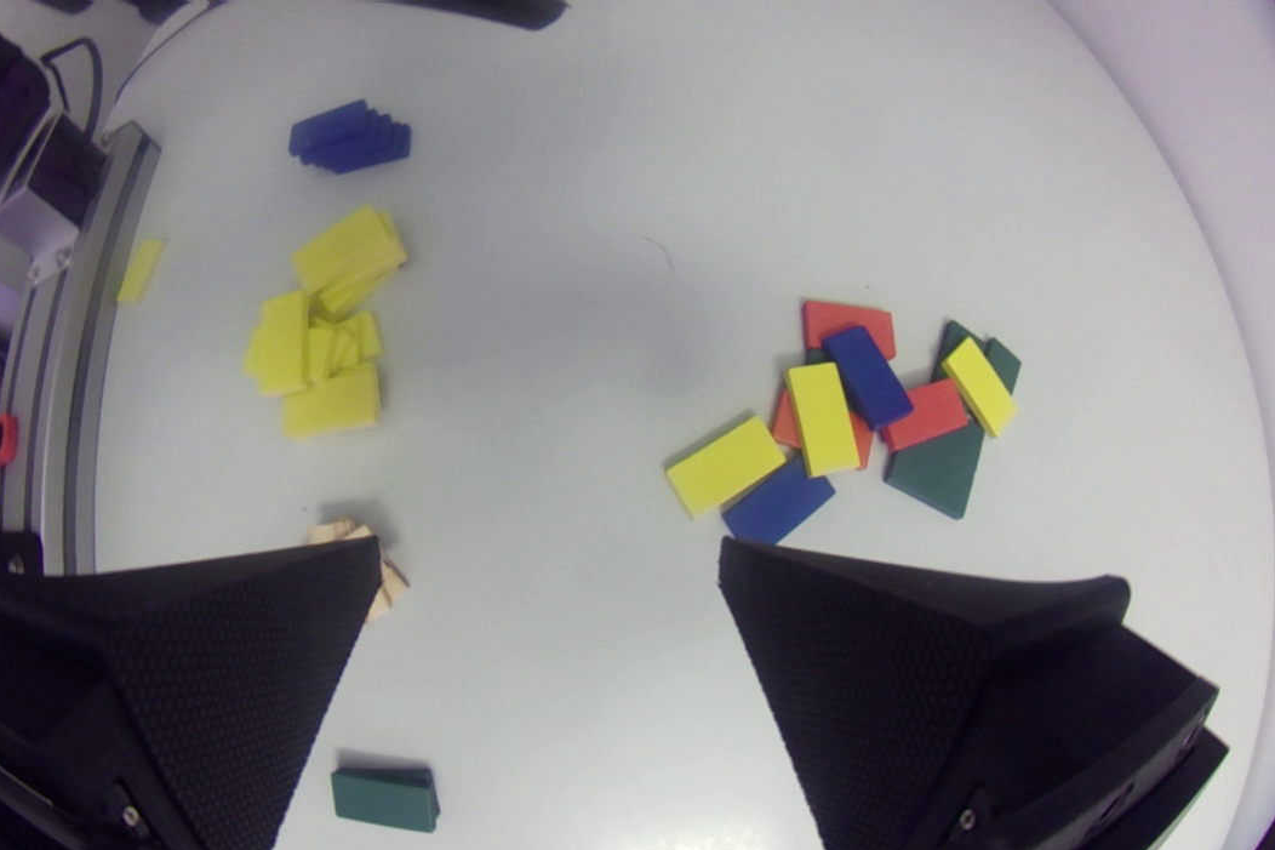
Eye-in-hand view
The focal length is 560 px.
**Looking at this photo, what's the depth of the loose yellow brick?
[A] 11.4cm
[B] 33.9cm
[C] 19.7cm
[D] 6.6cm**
C

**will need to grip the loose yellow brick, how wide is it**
2.3cm

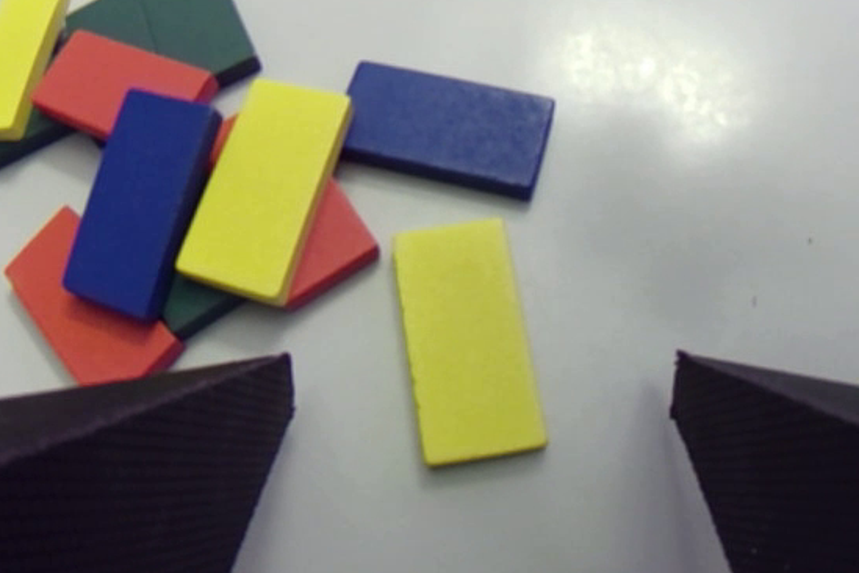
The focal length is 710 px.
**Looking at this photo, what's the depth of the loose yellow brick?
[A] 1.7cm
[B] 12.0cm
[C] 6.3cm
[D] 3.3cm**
B

